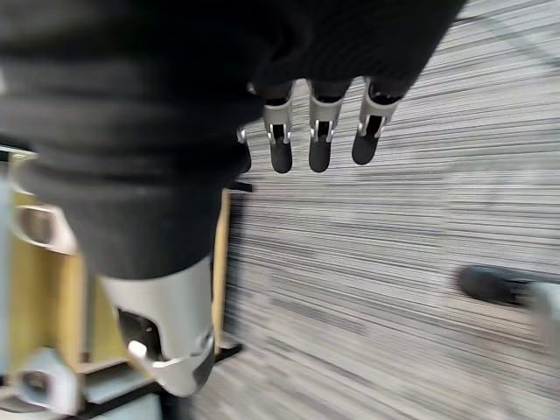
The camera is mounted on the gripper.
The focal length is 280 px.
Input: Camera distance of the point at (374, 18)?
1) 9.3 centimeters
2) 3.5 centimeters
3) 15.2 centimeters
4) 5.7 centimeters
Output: 4
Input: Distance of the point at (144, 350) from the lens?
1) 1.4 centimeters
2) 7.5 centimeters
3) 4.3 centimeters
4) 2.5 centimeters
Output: 2
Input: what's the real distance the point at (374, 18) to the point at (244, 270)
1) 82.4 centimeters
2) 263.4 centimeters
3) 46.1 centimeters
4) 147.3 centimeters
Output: 1
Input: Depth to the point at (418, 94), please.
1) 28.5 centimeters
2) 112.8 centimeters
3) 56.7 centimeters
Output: 3
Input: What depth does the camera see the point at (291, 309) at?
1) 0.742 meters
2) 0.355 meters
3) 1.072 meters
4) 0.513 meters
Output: 1
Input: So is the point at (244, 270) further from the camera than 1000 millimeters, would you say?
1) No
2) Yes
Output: 1
